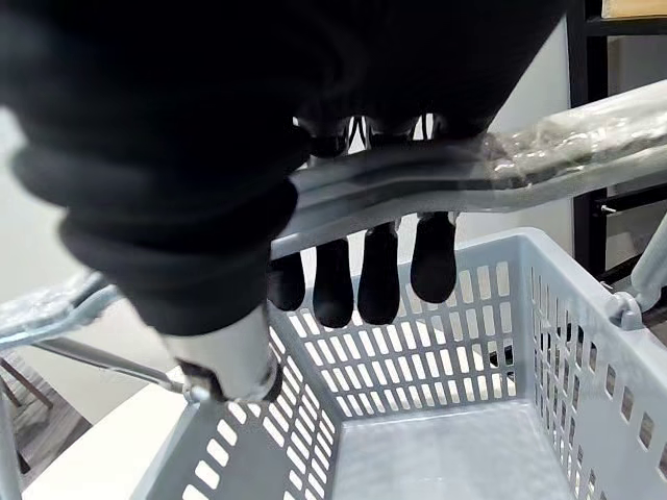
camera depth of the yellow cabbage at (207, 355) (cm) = no yellow cabbage visible
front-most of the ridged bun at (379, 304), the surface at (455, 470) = not in frame
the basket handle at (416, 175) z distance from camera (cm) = 7.4
